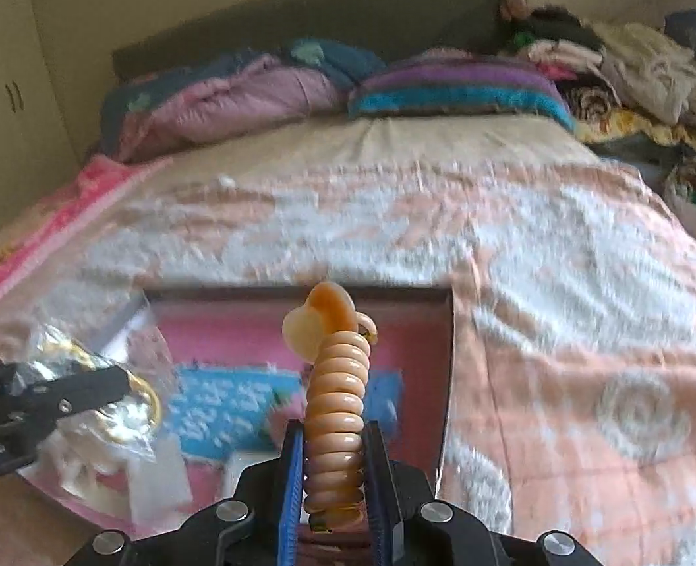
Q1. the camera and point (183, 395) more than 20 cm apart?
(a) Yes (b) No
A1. (a) Yes

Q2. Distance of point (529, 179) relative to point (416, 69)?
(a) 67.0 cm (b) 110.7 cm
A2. (a) 67.0 cm

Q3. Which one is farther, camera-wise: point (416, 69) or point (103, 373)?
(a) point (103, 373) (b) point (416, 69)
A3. (b) point (416, 69)

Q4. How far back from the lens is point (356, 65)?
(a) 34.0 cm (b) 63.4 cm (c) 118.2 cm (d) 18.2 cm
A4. (c) 118.2 cm

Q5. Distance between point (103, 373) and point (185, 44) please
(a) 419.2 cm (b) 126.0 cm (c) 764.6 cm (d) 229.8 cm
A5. (d) 229.8 cm

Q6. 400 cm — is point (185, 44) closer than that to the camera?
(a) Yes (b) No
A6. (a) Yes

